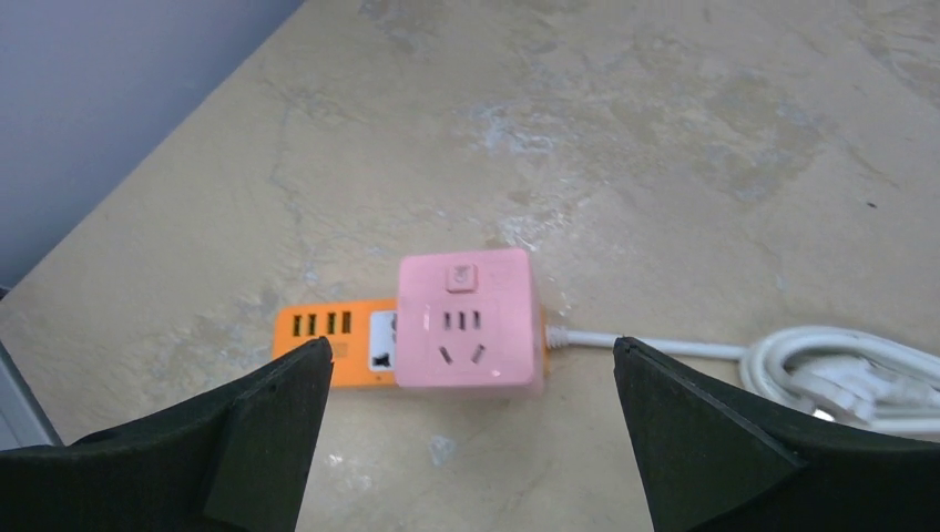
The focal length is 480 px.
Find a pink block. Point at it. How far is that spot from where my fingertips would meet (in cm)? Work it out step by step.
Where the fingertips would meet: at (472, 358), depth ≈ 14.8 cm
Pink block: at (468, 344), depth ≈ 19.9 cm
Forward = object depth − fingertip depth = 19.9 − 14.8 = 5.1 cm
Right of the fingertips ≈ -0.2 cm
Down from the fingertips ≈ 0.3 cm
Straight-line distance = √(forward² + right² + down²) = √(5.1² + (-0.2)² + 0.3²) = 5.1 cm
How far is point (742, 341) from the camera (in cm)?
26.4
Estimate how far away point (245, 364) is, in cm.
31.6
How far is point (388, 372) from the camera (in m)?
0.264
